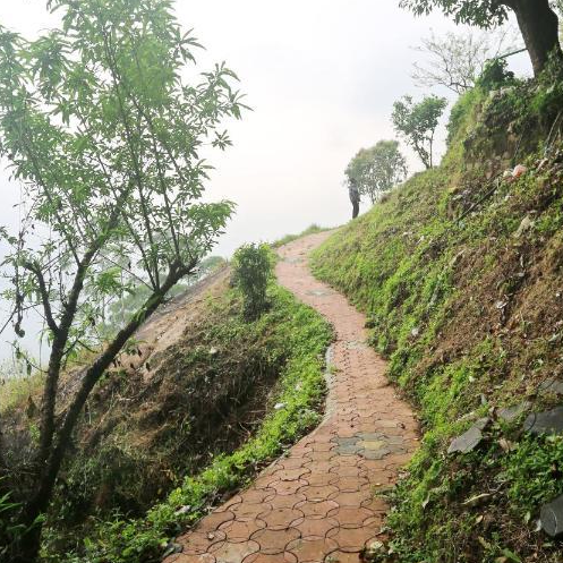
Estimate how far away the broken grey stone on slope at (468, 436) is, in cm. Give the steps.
Opposite edges: (447, 452), (489, 420)
Physical span ≈ 41.4 cm
Span in pixels = sqrt((489 - 447)^2 + (452 - 420)^2) = 53 px
Focal length ≈ 440 px
Distance from the camera = focal length * physical span / span in pixels = 440 * 41.4 / 53 = 343.7 cm
